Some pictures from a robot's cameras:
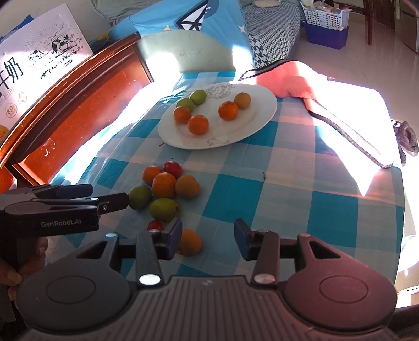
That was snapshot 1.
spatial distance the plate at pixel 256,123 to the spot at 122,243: 23.7 centimeters
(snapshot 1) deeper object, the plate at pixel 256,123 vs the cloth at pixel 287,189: The plate
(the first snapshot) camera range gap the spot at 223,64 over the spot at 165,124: 9.9 centimeters
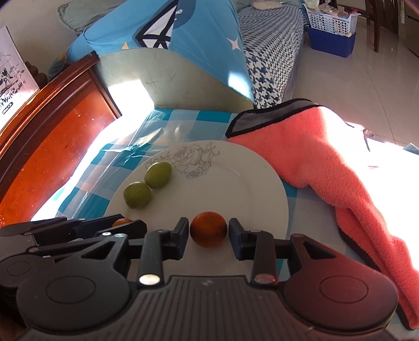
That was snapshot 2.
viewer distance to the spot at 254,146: 22.9 centimeters
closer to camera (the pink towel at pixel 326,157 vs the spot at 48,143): The pink towel at pixel 326,157
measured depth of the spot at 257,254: 7.4 centimeters
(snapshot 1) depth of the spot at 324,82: 25.7 centimeters
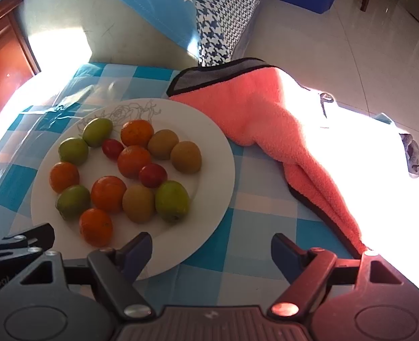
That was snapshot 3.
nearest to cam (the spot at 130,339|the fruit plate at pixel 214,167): The spot at 130,339
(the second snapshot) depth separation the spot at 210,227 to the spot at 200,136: 15.1 centimeters
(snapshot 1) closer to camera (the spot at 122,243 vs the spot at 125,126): The spot at 122,243
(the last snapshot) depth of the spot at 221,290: 17.7 centimeters
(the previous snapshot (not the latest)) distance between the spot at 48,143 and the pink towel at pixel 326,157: 44.2 centimeters
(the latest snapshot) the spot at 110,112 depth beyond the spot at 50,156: 3.8 centimeters
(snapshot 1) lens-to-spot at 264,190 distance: 21.1 centimeters
